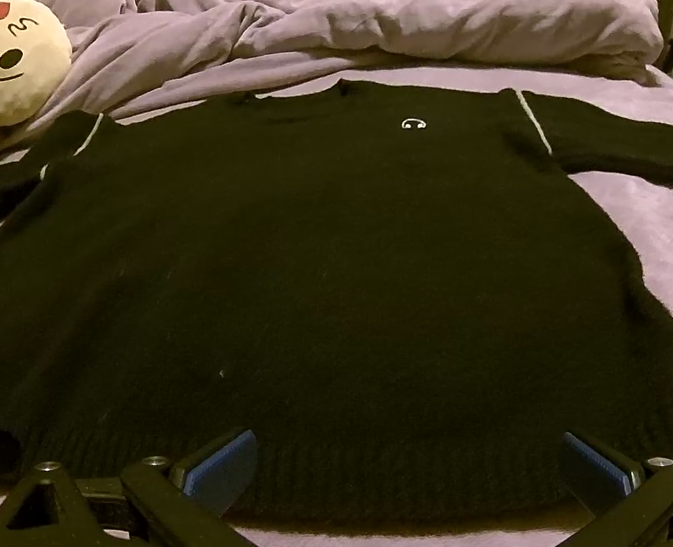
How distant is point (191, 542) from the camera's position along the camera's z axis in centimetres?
6.3

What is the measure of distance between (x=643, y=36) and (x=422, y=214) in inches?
25.09

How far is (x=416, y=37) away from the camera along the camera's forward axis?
29.02 inches

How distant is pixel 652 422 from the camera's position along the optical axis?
0.196 metres

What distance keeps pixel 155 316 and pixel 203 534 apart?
262 mm

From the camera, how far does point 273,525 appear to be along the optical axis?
0.204 meters

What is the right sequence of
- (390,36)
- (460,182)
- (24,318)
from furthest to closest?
(390,36), (460,182), (24,318)

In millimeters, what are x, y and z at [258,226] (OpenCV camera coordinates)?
(-61, -37, 379)

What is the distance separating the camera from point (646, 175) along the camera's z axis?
42.3 centimetres

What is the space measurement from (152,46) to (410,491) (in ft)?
2.635

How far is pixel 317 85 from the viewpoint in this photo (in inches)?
28.90

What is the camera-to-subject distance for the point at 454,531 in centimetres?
19.0

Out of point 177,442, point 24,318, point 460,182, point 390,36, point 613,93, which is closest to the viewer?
point 177,442

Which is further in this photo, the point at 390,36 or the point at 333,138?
the point at 390,36

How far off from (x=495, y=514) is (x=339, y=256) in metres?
0.202

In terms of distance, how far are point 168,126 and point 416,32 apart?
1.378ft

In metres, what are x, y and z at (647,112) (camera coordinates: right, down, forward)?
(0.438, -0.249, 0.577)

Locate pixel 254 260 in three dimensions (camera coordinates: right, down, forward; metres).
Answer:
(-0.059, -0.010, 0.344)

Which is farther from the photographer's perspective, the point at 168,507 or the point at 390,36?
the point at 390,36

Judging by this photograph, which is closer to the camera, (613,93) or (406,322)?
(406,322)

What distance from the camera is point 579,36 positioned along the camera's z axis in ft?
2.243

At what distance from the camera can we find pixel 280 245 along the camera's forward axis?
35.6 cm

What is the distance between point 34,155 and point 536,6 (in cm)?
78.1
